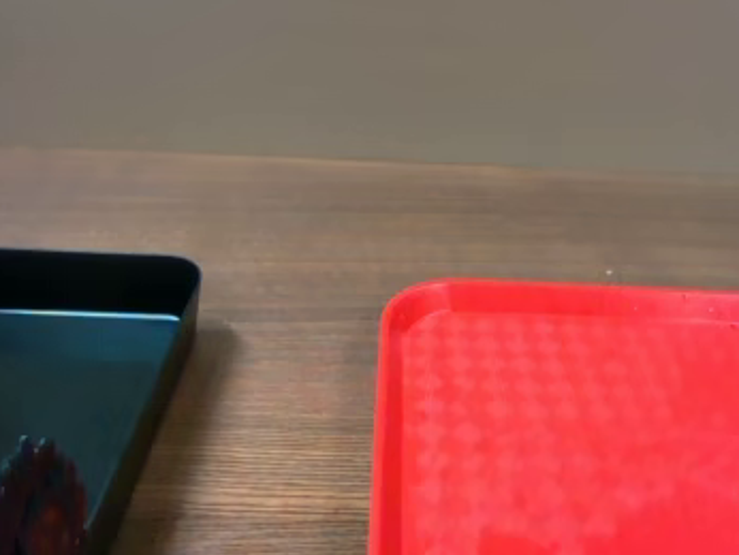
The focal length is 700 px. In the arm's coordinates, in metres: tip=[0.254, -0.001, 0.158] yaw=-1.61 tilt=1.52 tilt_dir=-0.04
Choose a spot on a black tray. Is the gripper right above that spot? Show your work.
Black tray: pixel (37, 334)
Where the gripper would land: below the picture
Offset right in the picture ≈ -0.200 m
Offset up in the picture ≈ 0.233 m
Picture right, in the arm's axes = (cos(yaw), sin(yaw)) = (cos(-1.61), sin(-1.61)) = (-0.039, -0.999)
Picture up, in the arm's axes = (-sin(yaw), cos(yaw)) = (0.999, -0.039)
Move = offset right × picture right + offset up × picture up = -0.200 × (-0.039, -0.999) + 0.233 × (0.999, -0.039) = (0.241, 0.191) m
Target = tip + move = (0.254, -0.001) + (0.241, 0.191) = (0.495, 0.190) m
Distance to move = √(0.241² + 0.191²) = 0.308 m
Lined up (within 0.02 m)? 0.308 ≥ 0.02, so no
